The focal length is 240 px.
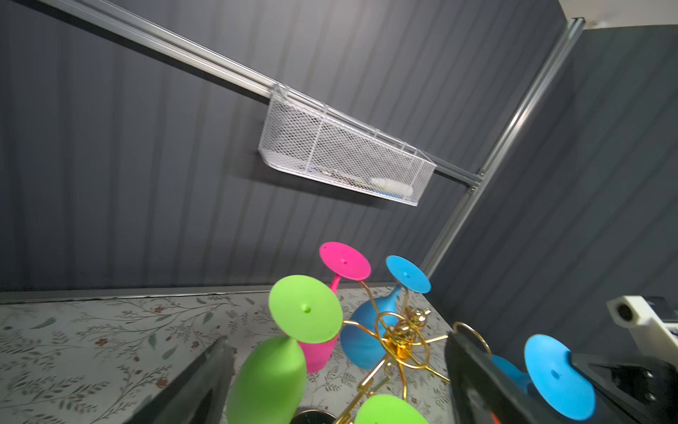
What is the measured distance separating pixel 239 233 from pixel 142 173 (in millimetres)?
219

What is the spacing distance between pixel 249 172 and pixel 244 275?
10.93 inches

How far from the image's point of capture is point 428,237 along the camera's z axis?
93.4 centimetres

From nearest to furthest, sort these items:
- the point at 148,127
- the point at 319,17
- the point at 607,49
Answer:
the point at 148,127
the point at 319,17
the point at 607,49

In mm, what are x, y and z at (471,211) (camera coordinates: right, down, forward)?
(498, -3, 894)

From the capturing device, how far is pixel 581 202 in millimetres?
646

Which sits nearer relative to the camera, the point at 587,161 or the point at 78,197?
the point at 78,197

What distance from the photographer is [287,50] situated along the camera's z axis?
43.8 centimetres

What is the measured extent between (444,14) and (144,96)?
612 mm

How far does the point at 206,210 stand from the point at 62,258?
0.842ft

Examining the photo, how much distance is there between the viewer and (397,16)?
0.486 meters

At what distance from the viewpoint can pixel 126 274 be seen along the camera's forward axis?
0.509 meters

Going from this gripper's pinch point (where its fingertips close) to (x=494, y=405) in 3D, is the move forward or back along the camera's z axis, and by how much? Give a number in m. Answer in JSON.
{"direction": "back", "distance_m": 0.028}

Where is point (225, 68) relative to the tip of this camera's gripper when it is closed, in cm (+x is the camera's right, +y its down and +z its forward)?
(-19.2, -27.8, 30.6)

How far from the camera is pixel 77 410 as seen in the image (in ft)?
1.085

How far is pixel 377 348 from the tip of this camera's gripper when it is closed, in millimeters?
332

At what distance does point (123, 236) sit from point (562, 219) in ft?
3.552

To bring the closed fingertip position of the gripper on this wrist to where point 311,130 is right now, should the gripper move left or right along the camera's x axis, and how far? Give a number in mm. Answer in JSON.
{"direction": "left", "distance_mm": 45}

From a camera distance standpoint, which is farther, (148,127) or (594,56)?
(594,56)

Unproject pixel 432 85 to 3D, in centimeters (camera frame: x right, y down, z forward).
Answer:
(23.7, -30.1, 60.2)

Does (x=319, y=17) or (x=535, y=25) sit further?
(x=535, y=25)

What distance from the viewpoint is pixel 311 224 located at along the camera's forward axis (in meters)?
0.655

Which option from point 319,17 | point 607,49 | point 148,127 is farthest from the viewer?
point 607,49

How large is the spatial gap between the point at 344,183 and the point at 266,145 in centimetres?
16.2

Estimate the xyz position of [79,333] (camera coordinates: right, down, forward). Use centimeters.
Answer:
(-44.3, 19.3, 40.4)

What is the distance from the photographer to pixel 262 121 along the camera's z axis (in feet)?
1.565

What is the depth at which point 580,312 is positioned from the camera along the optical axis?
0.621 meters
